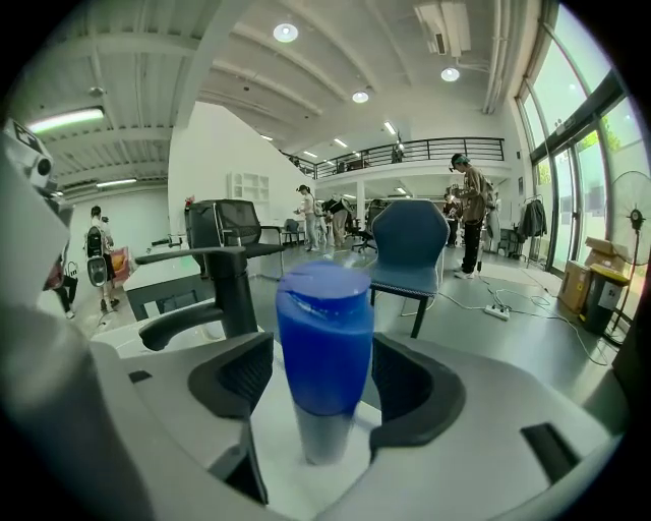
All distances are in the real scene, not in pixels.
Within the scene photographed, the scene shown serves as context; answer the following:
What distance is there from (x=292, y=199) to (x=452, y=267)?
181.00 inches

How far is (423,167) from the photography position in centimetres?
417.9

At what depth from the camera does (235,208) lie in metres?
1.601

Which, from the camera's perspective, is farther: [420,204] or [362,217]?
[362,217]

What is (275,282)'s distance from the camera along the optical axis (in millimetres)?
1843

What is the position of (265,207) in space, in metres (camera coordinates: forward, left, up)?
(3.741, 1.487, 1.327)

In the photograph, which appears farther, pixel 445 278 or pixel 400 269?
pixel 445 278

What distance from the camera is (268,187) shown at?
3.676 metres

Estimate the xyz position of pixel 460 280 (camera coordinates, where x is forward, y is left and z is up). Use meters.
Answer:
(1.570, -1.755, -0.285)

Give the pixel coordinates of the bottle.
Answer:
(326, 337)

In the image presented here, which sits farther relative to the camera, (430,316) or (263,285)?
(263,285)

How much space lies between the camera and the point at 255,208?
3.512 m

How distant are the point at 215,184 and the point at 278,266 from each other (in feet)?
7.079

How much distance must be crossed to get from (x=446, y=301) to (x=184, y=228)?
3.507 meters

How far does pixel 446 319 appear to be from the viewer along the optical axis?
953 millimetres

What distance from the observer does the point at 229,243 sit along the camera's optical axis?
4.895 feet

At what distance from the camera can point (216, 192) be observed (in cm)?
260.9

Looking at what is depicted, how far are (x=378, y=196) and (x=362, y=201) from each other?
5.225 feet
